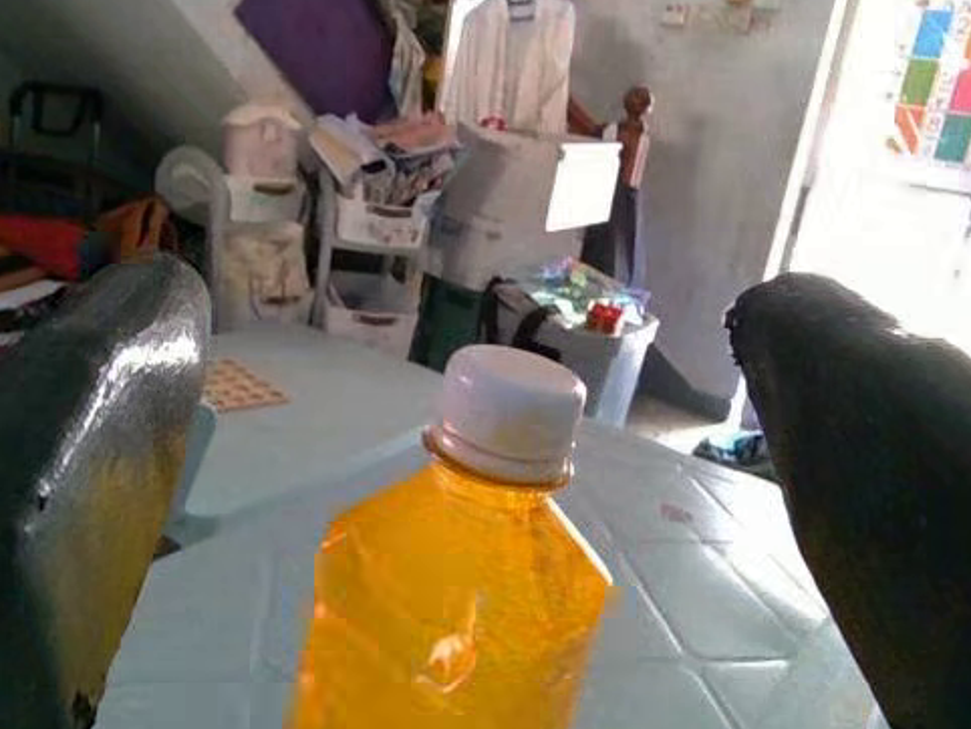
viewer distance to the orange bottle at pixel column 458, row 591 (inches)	6
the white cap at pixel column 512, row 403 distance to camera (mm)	144
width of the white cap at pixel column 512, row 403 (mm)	25
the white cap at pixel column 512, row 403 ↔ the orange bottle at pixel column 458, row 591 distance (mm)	35
